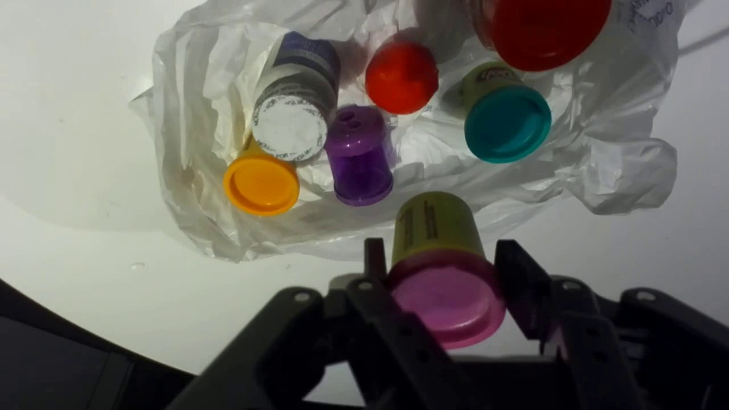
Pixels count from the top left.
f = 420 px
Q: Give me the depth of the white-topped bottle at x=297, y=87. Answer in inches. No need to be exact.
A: I'd say 8 in.
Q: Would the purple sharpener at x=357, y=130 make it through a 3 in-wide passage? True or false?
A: True.
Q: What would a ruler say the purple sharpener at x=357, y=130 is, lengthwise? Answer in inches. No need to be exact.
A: About 3 in, I think.
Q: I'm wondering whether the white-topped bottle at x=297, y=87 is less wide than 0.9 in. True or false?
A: False.
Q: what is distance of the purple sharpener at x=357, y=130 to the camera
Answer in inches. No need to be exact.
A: Depth: 11 in.
